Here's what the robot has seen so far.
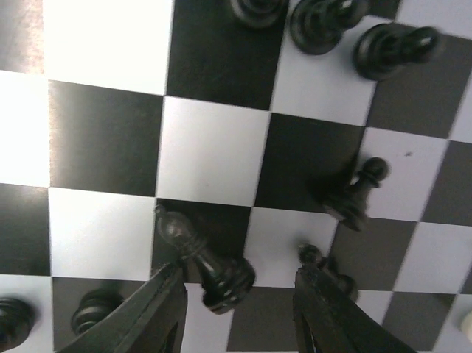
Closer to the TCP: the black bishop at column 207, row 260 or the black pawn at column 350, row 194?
black bishop

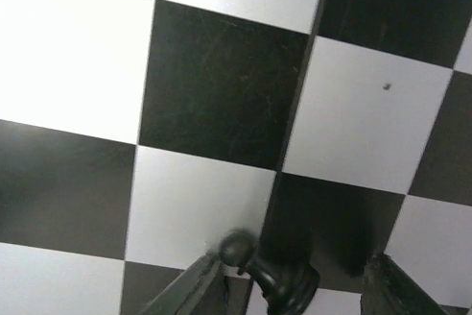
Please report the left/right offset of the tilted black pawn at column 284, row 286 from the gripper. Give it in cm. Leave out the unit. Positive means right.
-0.2

